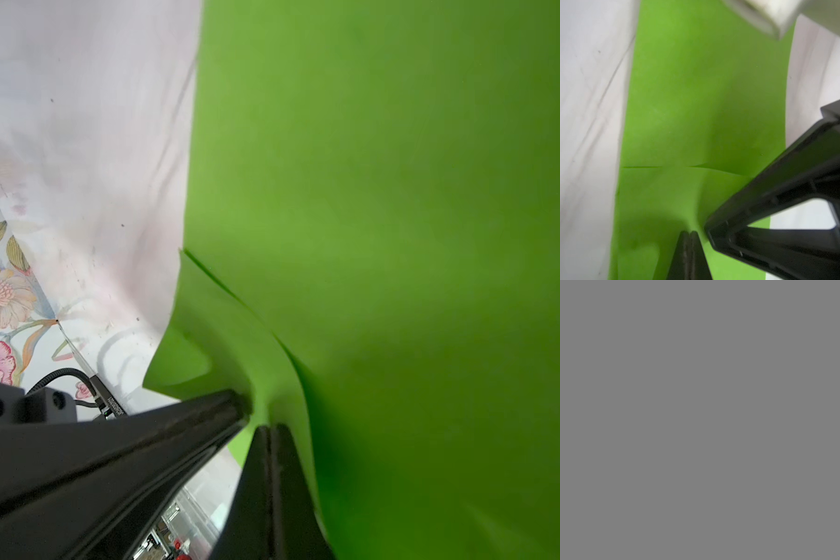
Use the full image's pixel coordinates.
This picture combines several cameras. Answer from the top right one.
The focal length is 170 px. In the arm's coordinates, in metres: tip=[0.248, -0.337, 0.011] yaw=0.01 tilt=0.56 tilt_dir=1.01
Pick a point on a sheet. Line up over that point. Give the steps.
Sheet: pixel (698, 101)
Spot straight below the gripper: (684, 240)
Offset right in the image ≈ 0.008 m
Offset up in the image ≈ 0.074 m
Image right, in the arm's axes = (cos(yaw), sin(yaw)) = (cos(0.01), sin(0.01)) = (1.000, 0.010)
Image up, in the arm's axes = (-sin(yaw), cos(yaw)) = (-0.010, 1.000)
Move = offset right × image right + offset up × image up = 0.008 × (1.000, 0.010) + 0.074 × (-0.010, 1.000) = (0.007, 0.074) m
Target = tip + move = (0.248, -0.337) + (0.007, 0.074) = (0.255, -0.263) m
Distance to move = √(0.007² + 0.074²) = 0.074 m
Lined up before moving (within 0.02 m)? 0.074 ≥ 0.02, so no
